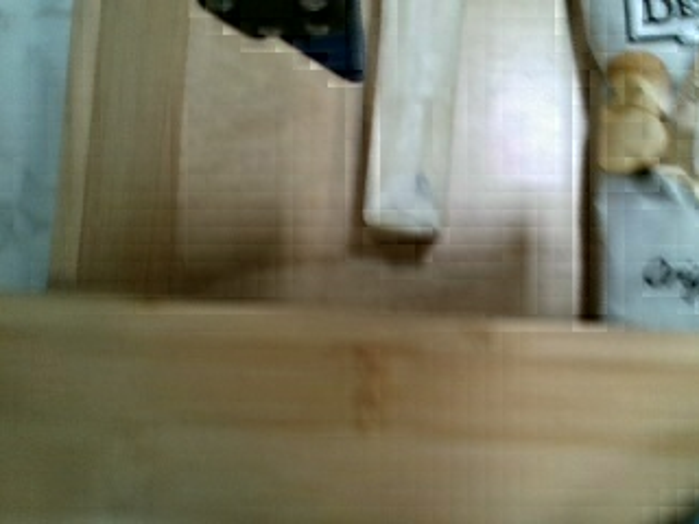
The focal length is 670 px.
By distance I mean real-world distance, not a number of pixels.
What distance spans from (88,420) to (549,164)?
0.20 metres

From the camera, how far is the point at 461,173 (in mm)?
280

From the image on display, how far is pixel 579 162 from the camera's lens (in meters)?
0.28

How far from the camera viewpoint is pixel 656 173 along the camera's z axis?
0.24 m

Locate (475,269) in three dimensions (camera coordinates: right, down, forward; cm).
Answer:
(5.2, 0.3, 27.6)

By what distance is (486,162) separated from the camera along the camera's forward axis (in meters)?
0.28

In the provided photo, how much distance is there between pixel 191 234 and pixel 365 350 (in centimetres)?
13.1

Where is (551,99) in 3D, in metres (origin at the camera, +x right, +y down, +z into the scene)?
(0.086, -0.069, 0.280)

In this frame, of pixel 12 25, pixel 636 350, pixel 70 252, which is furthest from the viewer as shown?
pixel 12 25

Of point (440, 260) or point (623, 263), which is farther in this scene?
point (440, 260)

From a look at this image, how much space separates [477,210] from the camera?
278 mm

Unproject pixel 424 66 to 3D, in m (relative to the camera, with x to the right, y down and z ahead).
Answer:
(0.028, -0.074, 0.252)

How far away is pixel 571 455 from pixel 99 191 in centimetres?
15.6

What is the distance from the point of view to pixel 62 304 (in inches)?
7.14

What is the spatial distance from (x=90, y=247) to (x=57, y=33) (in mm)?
162

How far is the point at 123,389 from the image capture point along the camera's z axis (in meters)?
0.18

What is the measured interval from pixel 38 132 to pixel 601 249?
0.25 m

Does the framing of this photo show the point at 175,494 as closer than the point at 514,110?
Yes

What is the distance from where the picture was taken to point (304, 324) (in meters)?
0.18

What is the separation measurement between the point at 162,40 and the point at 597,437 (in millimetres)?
206

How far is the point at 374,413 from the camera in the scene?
0.17 metres

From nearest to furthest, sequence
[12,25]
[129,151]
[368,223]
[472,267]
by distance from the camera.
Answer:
[129,151], [368,223], [472,267], [12,25]
